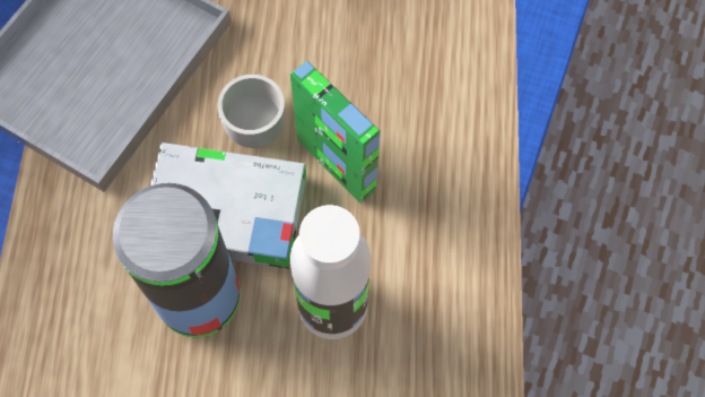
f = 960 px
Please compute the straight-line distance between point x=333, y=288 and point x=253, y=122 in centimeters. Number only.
18.8
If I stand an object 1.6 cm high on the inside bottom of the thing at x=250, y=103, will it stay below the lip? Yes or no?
Yes
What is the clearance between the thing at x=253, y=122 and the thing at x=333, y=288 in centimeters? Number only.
9.6
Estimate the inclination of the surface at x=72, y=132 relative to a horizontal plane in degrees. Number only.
0
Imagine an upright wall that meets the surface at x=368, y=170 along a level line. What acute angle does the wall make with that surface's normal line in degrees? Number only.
90
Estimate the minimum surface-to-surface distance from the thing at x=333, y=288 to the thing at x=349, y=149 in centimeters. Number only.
4.8
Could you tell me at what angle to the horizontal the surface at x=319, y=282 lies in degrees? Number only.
72
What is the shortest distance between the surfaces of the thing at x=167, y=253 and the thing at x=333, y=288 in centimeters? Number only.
3.6
